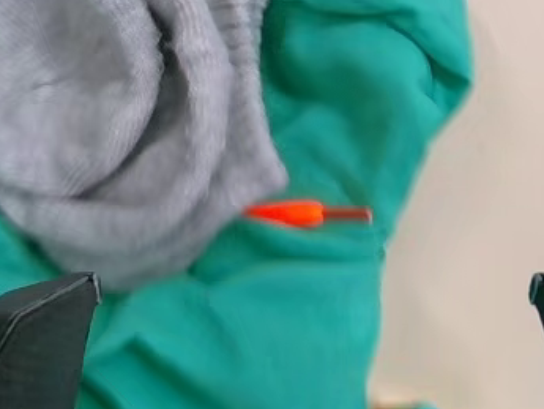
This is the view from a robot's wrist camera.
range to the spot at pixel [24, 161]: 13.7 cm
more distant: the spot at pixel [26, 71] or the spot at pixel [377, 11]: the spot at pixel [377, 11]
depth at the spot at pixel [376, 303]: 16.2 cm
the spot at pixel [286, 335] depth from viewpoint: 15.0 cm
viewer distance to the spot at pixel [185, 100]: 14.3 cm
estimated depth of the spot at pixel [205, 60]: 14.1 cm
est. distance the spot at pixel [286, 335] to the spot at pixel [185, 100]: 6.1 cm
